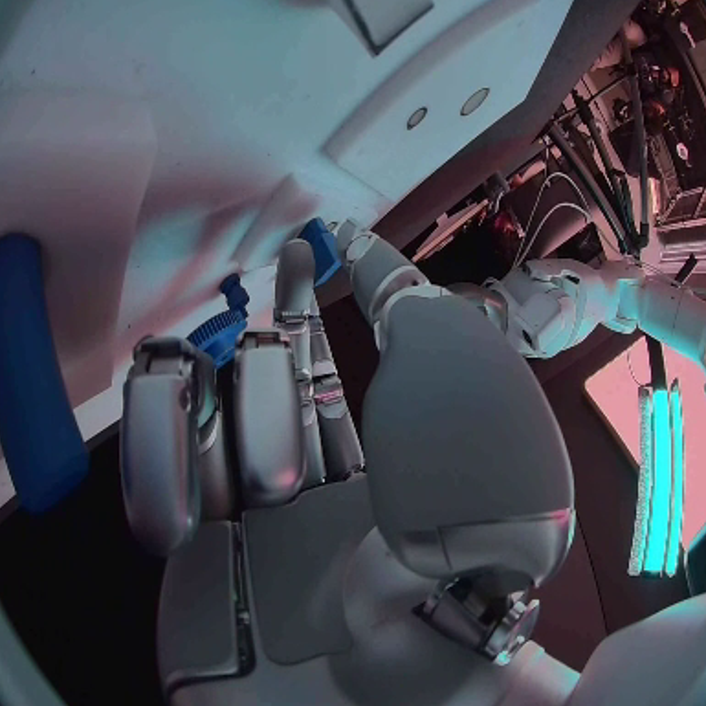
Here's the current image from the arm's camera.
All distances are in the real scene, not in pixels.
The straight-line distance between pixel (455,219) and pixel (496,140) is 1168 millimeters.
The straight-line distance between pixel (351,74) and pixel (242,299) is 110 millimeters.
The straight-line distance between pixel (334,151) and pixel (354,116) is 15 millimeters.
The photo places pixel (455,219) at a depth of 1263 millimeters.
Relative to the camera, pixel (351,74) sits at a depth of 66 millimeters.
From the lens, pixel (496,140) is about 241 millimeters away.
